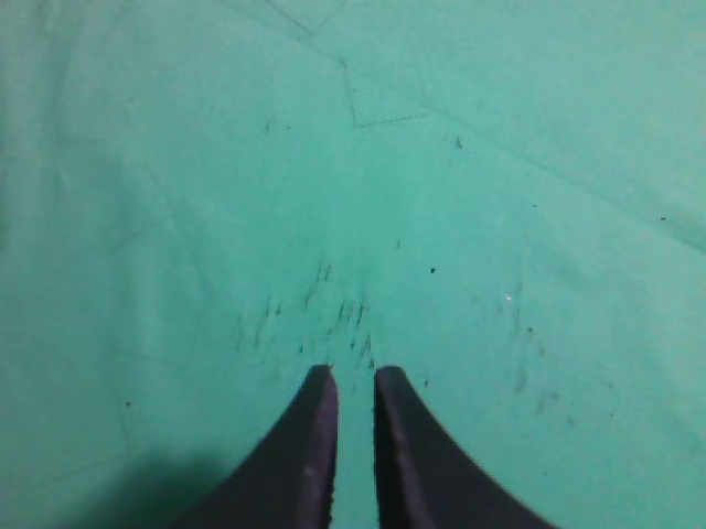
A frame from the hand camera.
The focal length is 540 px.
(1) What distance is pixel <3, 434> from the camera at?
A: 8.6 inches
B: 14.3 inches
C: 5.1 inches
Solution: A
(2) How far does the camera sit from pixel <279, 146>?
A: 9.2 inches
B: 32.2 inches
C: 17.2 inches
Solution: A
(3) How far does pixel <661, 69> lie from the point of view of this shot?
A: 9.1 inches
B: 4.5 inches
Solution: A
